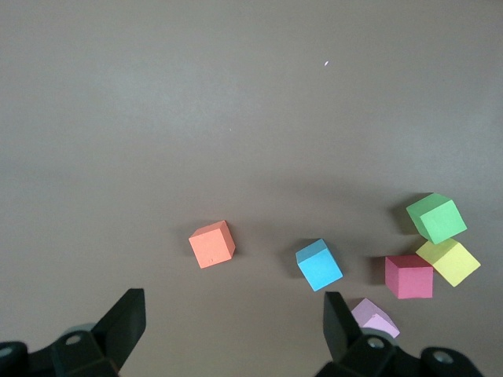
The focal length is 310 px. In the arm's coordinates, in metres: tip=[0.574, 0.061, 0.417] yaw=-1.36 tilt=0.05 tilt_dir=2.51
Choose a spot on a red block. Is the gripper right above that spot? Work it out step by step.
Red block: at (212, 243)
Spot straight below the gripper: (257, 197)
Offset right in the image ≈ -0.078 m
Offset up in the image ≈ -0.071 m
Image right, in the arm's axes = (cos(yaw), sin(yaw)) = (cos(-1.36), sin(-1.36)) = (0.209, -0.978)
Image up, in the arm's axes = (-sin(yaw), cos(yaw)) = (0.978, 0.209)
Move = offset right · image right + offset up · image up = -0.078 · (0.209, -0.978) + (-0.071) · (0.978, 0.209) = (-0.086, 0.061) m
Target = tip + move = (0.574, 0.061) + (-0.086, 0.061) = (0.488, 0.122) m
Length of the move = √((-0.086)² + 0.061²) = 0.105 m
Lined up (within 0.02 m)? 0.105 ≥ 0.02, so no
